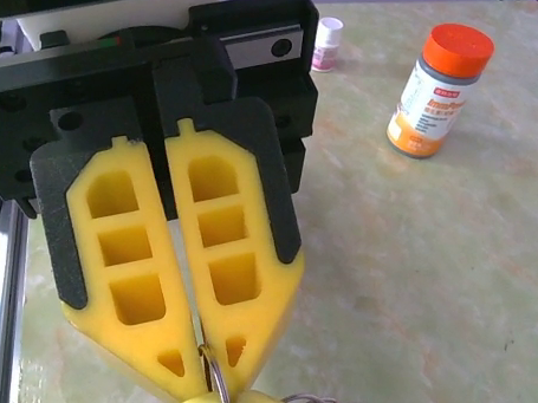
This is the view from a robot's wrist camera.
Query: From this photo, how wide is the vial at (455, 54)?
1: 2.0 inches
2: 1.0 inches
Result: 1
